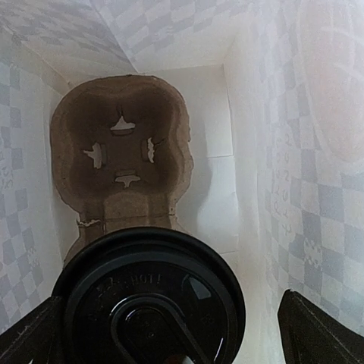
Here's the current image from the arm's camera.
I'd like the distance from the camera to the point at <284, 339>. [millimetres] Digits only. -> 87
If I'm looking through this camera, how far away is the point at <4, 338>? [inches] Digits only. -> 2.2
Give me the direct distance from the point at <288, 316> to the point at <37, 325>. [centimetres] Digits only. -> 9.2
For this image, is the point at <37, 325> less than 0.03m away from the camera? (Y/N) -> N
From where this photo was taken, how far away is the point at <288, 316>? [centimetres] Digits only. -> 8.7
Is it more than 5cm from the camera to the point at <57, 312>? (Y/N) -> Y
